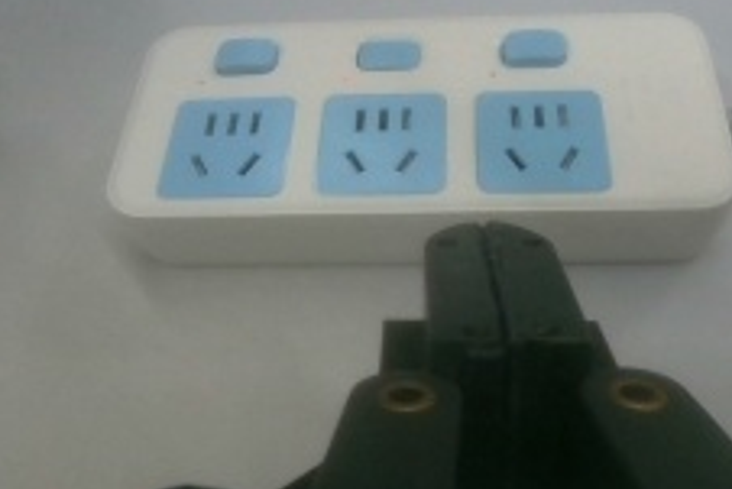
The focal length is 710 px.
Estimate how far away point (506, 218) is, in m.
0.18
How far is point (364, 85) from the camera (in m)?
0.20
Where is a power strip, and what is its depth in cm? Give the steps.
Position in the image: (328, 140)
Endpoints: (121, 141), (729, 136)
Size in pixels = sqrt((729 - 121)^2 + (141 - 136)^2) = 608 px
Real size ≈ 16.5 cm
Depth = focal length * real size / size in pixels = 710 * 16.5 / 608 = 19.3 cm
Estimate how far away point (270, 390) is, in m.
0.19
